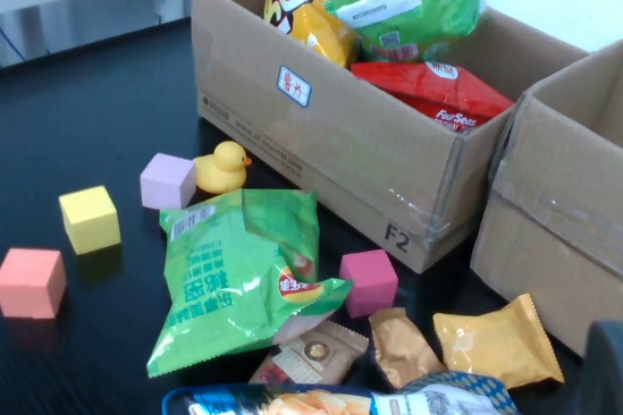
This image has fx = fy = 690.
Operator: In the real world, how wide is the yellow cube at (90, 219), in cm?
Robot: 4.2 cm
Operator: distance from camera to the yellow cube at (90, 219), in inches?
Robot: 21.5 in
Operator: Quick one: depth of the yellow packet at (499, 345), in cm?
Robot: 52.3 cm
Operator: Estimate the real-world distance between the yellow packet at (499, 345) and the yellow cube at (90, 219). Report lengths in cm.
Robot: 33.4 cm
